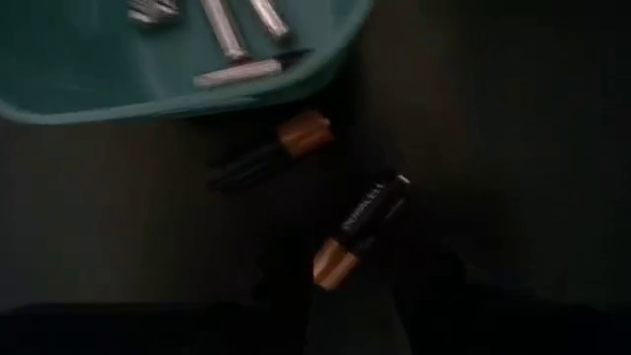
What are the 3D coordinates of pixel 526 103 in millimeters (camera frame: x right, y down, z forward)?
(78, -29, 118)

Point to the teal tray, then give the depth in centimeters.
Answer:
(59,103), 9.2 centimeters

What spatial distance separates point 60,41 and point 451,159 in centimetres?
14.3

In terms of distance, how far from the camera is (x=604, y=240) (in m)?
0.118

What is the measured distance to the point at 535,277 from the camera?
0.122 m

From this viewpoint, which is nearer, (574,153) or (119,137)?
(574,153)

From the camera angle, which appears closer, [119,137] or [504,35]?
[504,35]

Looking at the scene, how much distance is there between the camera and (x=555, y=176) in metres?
0.118

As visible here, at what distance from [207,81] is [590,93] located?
14.2 centimetres

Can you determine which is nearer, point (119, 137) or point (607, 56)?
point (607, 56)

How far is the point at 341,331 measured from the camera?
13.2 cm

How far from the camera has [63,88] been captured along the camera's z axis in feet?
0.319

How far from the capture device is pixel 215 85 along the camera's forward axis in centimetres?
12.1

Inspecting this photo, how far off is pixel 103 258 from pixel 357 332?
0.118 metres

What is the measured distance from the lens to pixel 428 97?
0.122 metres

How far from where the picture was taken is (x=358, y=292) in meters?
0.130

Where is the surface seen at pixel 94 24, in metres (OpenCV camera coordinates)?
(-0.084, -0.058, 0.118)

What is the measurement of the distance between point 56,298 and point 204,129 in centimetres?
10.8
